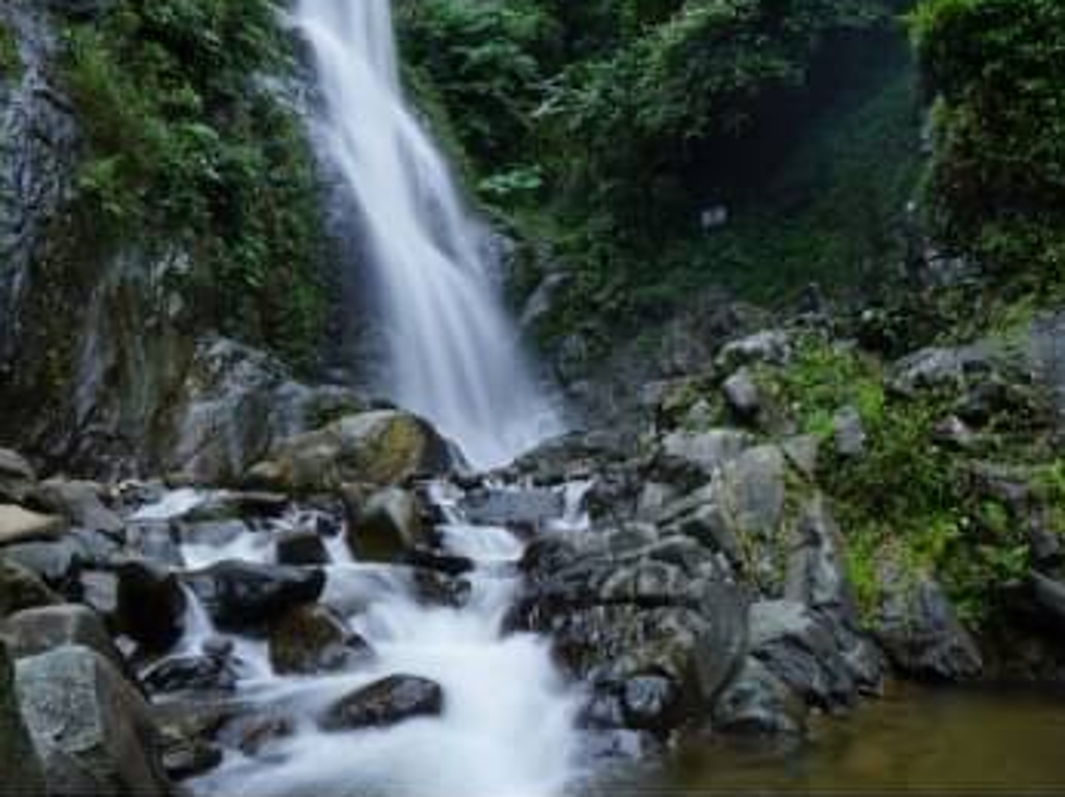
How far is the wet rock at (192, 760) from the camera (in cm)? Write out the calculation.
Edge pixels: (163, 765), (219, 748)
Actual size ~ 14.7 cm
Apparent size = sqrt((219 - 163)**2 + (765 - 748)**2) = 59 px
Focal length ~ 930 px
Distance from the camera = focal length * actual size / apparent size = 930 * 14.7 / 59 = 231.7 cm
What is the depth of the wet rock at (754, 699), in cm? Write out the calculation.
Edge pixels: (713, 708), (805, 708)
Actual size ~ 25.8 cm
Apparent size = 805 - 713 = 92 px
Distance from the camera = focal length * actual size / apparent size = 930 * 25.8 / 92 = 260.8 cm
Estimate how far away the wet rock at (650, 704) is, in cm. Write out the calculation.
Edge pixels: (619, 696), (680, 696)
Actual size ~ 17.1 cm
Apparent size = 680 - 619 = 61 px
Distance from the camera = focal length * actual size / apparent size = 930 * 17.1 / 61 = 260.7 cm
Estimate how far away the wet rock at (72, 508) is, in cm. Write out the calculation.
Edge pixels: (30, 496), (123, 520)
Actual size ~ 40.2 cm
Apparent size = sqrt((123 - 30)**2 + (520 - 496)**2) = 96 px
Distance from the camera = focal length * actual size / apparent size = 930 * 40.2 / 96 = 389.4 cm
